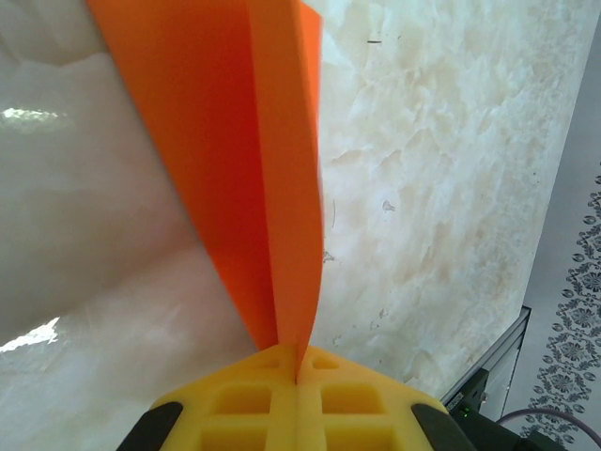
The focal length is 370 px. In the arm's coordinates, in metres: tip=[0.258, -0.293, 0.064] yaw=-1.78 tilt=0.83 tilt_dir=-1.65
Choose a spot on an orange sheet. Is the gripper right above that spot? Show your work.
Orange sheet: pixel (191, 60)
Going straight down, the gripper lands at: (189, 293)
Gap right in the image ~ 0.006 m
Gap up in the image ~ 0.073 m
Image right, in the arm's axes = (cos(yaw), sin(yaw)) = (cos(-1.78), sin(-1.78)) = (-0.208, -0.978)
Image up, in the arm's axes = (-sin(yaw), cos(yaw)) = (0.978, -0.208)
Move = gap right * image right + gap up * image up = 0.006 * (-0.208, -0.978) + 0.073 * (0.978, -0.208) = (0.070, -0.021) m
Goal = tip + move = (0.258, -0.293) + (0.070, -0.021) = (0.328, -0.314) m
Distance to move = sqrt(0.070**2 + (-0.021)**2) = 0.073 m
Lined up (within 0.02 m)? 0.073 >= 0.02, so no
